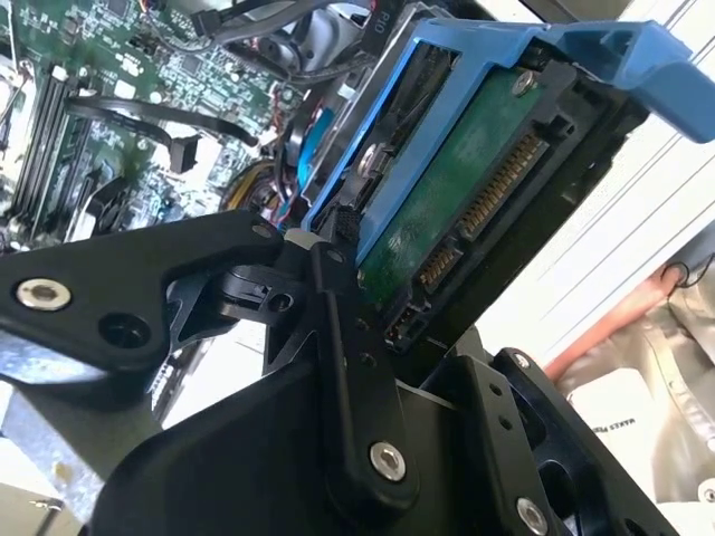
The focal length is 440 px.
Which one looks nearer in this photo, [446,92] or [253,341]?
[446,92]

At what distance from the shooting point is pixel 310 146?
0.272 metres

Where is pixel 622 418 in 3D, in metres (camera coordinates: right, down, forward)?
(0.358, 0.203, 0.587)

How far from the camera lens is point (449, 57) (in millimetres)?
137

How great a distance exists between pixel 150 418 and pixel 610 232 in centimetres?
46.1

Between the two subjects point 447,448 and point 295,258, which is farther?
point 295,258

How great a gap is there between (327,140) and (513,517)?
8.85 inches

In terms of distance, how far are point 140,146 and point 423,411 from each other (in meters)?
0.355

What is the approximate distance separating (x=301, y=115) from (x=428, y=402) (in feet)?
0.680

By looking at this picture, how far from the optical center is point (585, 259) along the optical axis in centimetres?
44.5

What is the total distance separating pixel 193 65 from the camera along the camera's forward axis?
13.05 inches

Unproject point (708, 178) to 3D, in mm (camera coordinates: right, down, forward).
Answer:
(321, -81, 398)

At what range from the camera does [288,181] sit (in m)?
0.299

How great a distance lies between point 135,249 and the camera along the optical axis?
0.080 m

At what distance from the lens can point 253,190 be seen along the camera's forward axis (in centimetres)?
31.5

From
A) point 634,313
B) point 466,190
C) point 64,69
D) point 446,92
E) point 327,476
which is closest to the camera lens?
point 327,476

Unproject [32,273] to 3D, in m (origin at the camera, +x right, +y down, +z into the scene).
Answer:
(-0.048, 0.001, 0.065)

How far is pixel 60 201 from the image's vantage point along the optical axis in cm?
37.0

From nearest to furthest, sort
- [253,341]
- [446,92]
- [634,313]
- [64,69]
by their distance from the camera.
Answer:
1. [446,92]
2. [253,341]
3. [64,69]
4. [634,313]

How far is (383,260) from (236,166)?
28.2 cm

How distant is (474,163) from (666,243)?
435 millimetres

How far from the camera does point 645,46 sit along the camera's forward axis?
7.5 cm

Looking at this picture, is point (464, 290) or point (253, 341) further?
point (253, 341)
